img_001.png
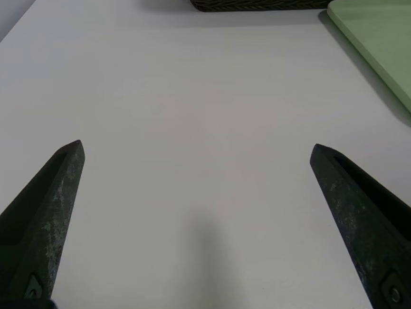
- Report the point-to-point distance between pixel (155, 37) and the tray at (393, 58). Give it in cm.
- Just about 26.5 cm.
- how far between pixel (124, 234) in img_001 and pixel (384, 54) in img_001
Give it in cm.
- Looks like 33.2 cm.
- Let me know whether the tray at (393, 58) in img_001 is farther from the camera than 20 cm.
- yes
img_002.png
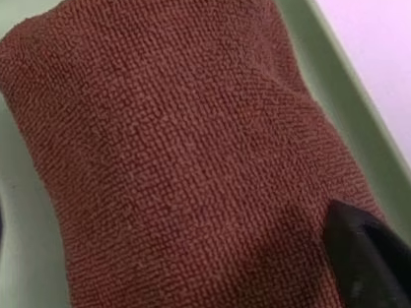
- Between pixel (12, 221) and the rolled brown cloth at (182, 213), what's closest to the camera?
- The rolled brown cloth at (182, 213) is closer to the camera.
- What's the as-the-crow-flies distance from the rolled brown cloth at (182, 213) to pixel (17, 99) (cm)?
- Approximately 5.4 cm.
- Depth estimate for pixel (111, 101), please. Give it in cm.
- 14.2 cm or so.
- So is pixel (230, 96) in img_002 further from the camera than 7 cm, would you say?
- yes
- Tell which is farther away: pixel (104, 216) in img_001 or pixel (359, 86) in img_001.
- That's pixel (359, 86) in img_001.
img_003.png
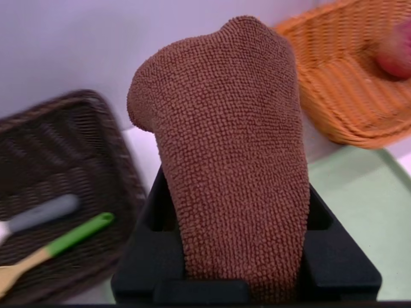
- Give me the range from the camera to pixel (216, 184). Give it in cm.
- Pixel (216, 184) sits about 7.2 cm away.
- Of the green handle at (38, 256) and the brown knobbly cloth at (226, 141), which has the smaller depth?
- The brown knobbly cloth.
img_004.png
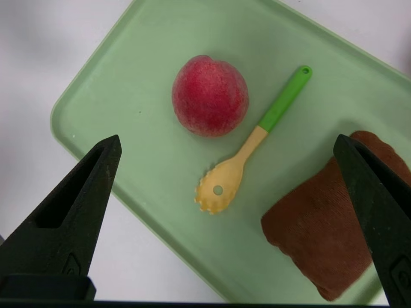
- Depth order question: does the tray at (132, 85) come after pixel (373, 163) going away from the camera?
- yes
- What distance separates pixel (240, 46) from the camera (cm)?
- Approximately 30.3 cm.
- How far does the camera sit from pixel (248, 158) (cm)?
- Close to 28.6 cm.
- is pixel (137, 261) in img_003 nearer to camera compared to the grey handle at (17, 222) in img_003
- yes
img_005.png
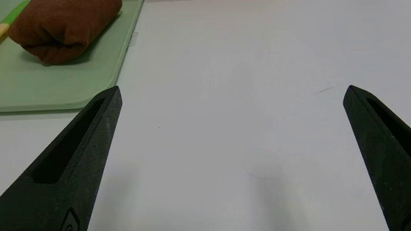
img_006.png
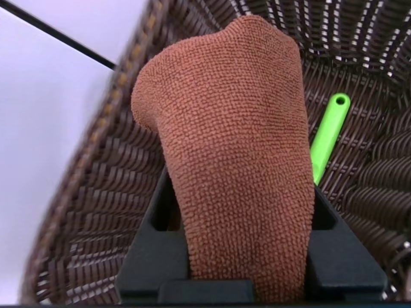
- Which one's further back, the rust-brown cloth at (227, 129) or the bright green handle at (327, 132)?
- That's the bright green handle.
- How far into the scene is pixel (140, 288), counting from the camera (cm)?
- Around 6.6 cm.
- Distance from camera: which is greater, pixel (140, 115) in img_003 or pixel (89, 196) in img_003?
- Pixel (89, 196) in img_003 is further away.
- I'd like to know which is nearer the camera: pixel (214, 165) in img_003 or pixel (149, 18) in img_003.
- Pixel (214, 165) in img_003 sits closer.
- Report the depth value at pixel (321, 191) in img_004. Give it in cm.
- It's roughly 21.8 cm from the lens.
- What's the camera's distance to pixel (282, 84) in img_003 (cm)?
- Around 8.2 cm.
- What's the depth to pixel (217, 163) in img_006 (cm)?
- Maybe 7.1 cm.
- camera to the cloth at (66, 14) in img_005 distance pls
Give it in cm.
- Looks like 27.7 cm.
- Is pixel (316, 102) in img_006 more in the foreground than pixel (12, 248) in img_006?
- no
